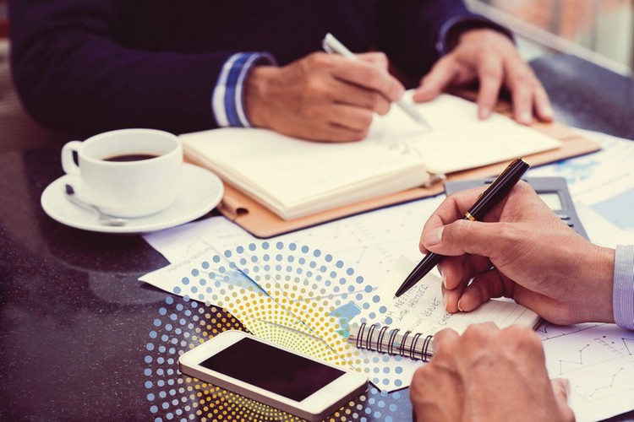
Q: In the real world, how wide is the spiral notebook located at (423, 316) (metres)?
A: It's about 0.072 metres across.
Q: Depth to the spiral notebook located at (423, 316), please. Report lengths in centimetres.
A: Close to 80.0 centimetres.
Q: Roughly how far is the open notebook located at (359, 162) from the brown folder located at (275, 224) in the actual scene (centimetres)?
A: Around 12.7 centimetres.
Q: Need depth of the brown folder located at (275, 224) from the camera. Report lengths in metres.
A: I'd say 0.938 metres.
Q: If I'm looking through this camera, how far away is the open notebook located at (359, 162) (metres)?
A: 1.024 metres or so.
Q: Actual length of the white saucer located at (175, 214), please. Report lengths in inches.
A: I'd guess 6.0 inches.
